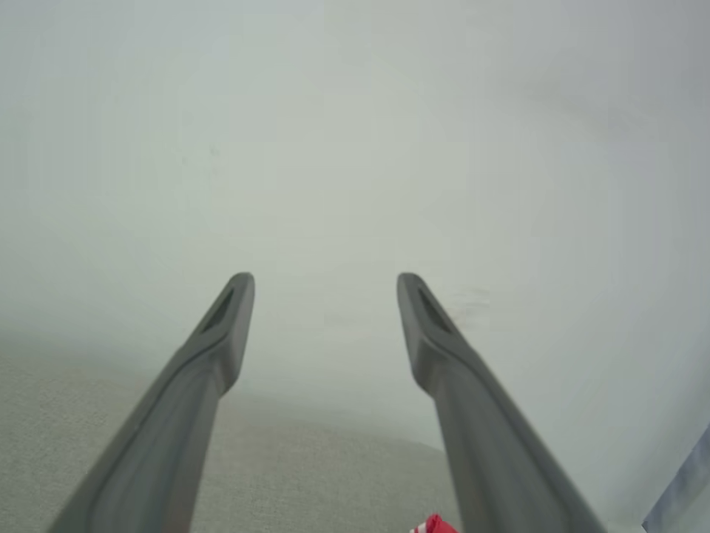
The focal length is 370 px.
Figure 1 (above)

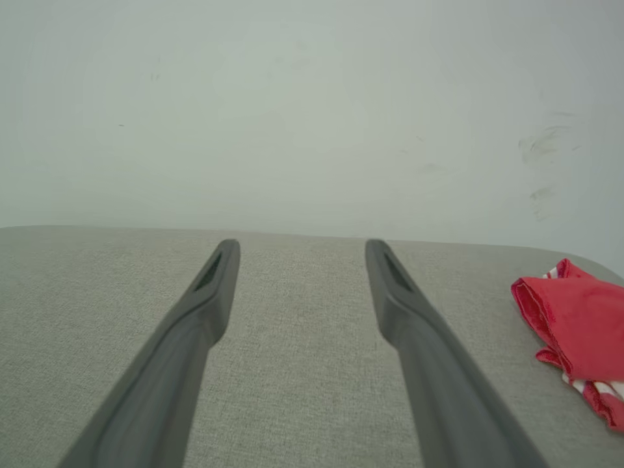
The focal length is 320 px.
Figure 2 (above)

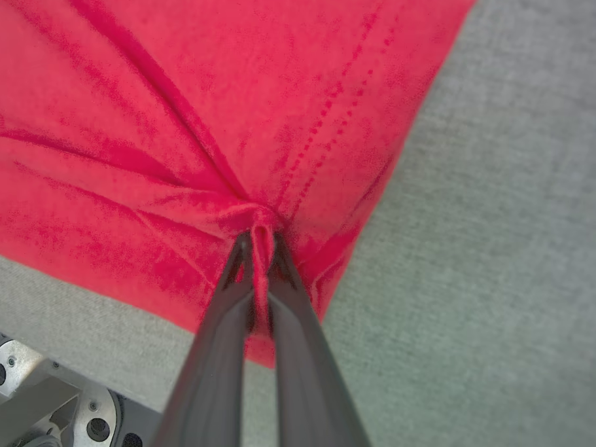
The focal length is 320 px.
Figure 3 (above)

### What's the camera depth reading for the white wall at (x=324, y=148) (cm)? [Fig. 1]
52.5

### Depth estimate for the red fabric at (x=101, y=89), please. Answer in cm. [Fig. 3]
10.0

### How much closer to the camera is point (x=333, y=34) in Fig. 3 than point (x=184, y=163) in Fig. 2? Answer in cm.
59.4

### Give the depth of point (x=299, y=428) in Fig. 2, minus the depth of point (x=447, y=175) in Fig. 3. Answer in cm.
12.4

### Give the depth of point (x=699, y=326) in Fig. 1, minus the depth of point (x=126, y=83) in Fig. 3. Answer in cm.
54.6

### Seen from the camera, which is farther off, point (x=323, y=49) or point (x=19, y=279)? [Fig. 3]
point (x=19, y=279)

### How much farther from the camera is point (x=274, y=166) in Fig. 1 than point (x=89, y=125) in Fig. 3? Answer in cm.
42.5

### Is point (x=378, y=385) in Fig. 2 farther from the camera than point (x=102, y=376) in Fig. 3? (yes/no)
Yes

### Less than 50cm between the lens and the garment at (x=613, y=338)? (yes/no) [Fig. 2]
Yes

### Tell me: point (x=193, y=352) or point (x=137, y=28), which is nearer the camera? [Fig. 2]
point (x=193, y=352)

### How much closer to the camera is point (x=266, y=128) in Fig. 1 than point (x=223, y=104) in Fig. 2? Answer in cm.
11.0

